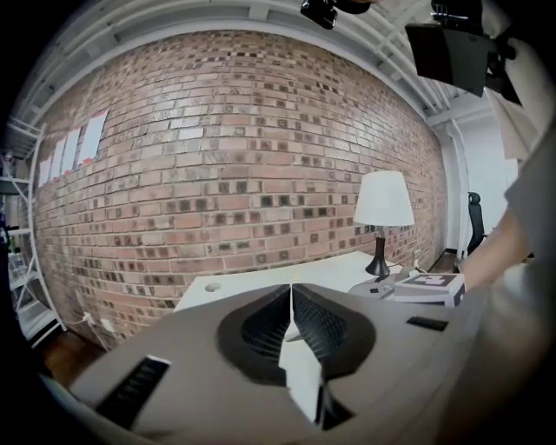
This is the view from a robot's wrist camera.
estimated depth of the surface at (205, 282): 40.3cm
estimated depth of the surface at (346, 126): 61.3cm
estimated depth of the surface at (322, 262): 57.5cm
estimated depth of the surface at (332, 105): 58.0cm
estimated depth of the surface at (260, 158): 49.9cm
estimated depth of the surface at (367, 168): 67.1cm
